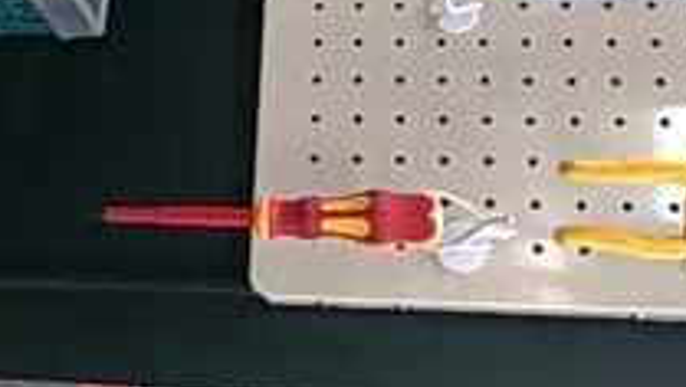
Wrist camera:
the point at <605, 352> depth value (cm) = 51.0
range to the point at <60, 14> (cm) = 44.9
the point at <27, 80> distance from viewpoint (cm) = 53.9
the point at <359, 346> depth (from camera) (cm) = 50.8
the point at <172, 168> depth from viewpoint (cm) = 51.8
the point at <24, 241> z distance from camera (cm) = 50.8
depth reading for the point at <398, 8> (cm) = 52.0
